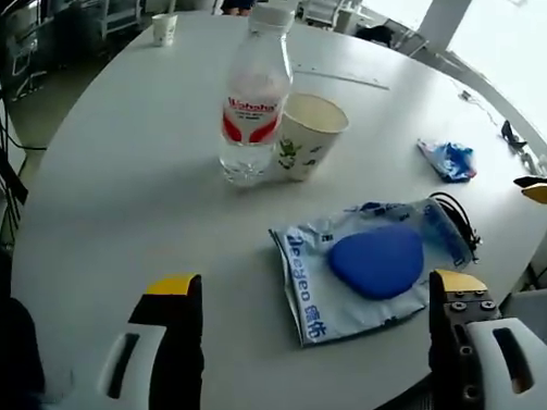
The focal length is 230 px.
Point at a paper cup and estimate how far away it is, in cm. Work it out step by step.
Location: (309, 117)
Opposite edges: (295, 179), (322, 98)
Span in pixels = √((322 − 295)² + (179 − 98)²) = 85 px
Actual span ≈ 9.7 cm
Depth = focal length × actual span ÷ span in pixels = 230 × 9.7 ÷ 85 = 26.2 cm
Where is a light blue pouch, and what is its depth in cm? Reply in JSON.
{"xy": [327, 310], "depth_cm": 17.3}
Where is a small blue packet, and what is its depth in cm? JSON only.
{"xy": [449, 158], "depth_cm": 39.1}
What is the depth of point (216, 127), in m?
0.287
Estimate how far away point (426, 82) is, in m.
0.832
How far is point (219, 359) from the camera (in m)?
0.126
